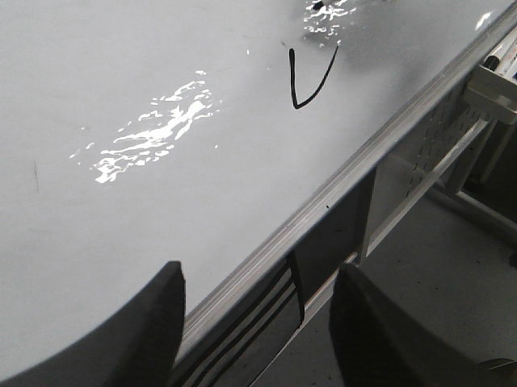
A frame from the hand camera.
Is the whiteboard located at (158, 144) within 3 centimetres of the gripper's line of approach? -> no
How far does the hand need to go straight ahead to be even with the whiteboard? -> 14.3 centimetres
